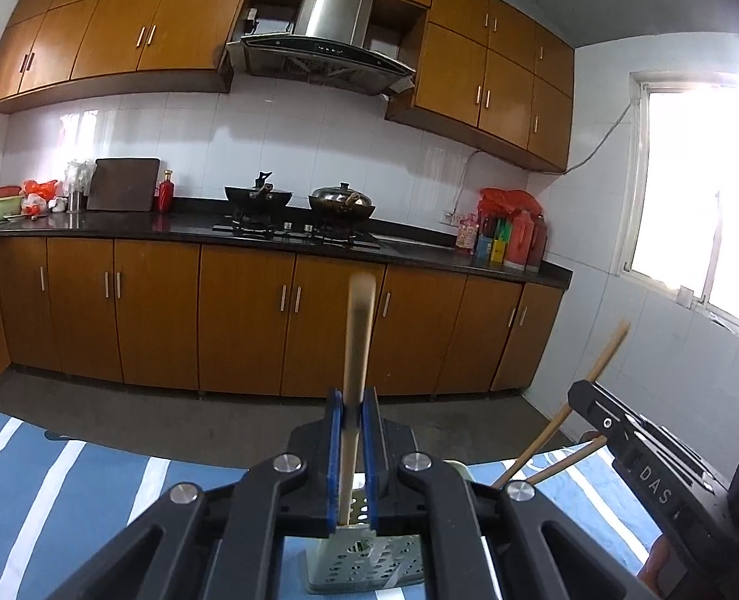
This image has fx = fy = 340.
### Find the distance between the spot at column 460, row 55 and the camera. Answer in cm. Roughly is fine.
about 137 centimetres

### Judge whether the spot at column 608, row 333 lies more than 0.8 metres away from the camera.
yes

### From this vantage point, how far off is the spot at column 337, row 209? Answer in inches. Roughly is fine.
about 58 inches

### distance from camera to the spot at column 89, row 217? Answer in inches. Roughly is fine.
about 46 inches

